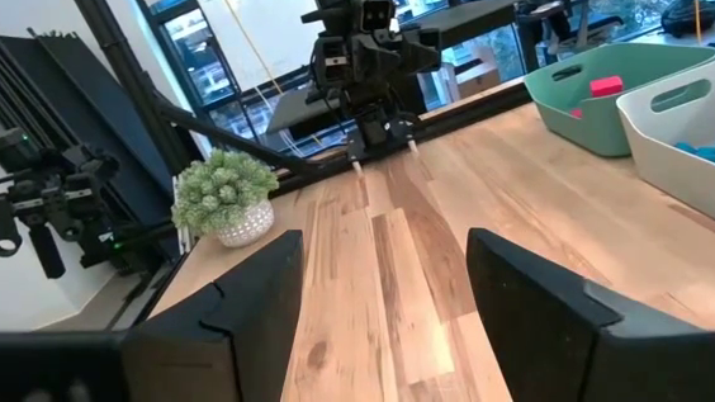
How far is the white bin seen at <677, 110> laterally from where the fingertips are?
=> 31.5 centimetres right.
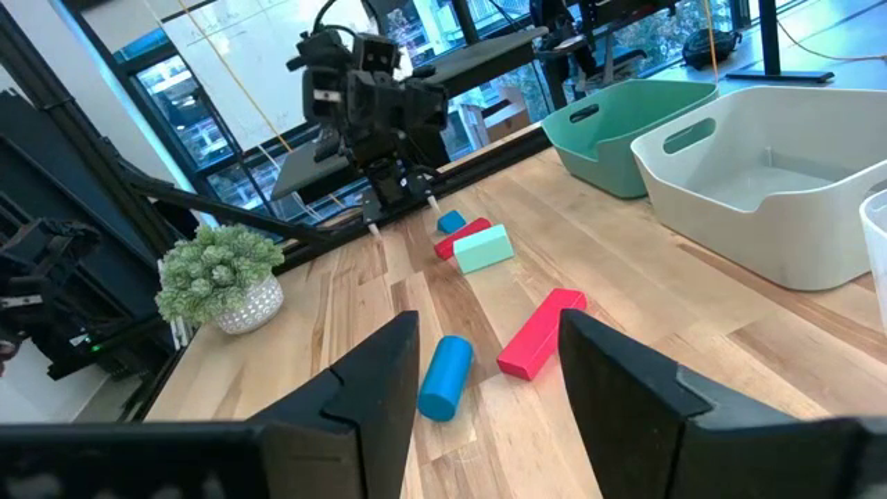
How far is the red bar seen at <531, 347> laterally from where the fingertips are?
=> 4.9 centimetres right.
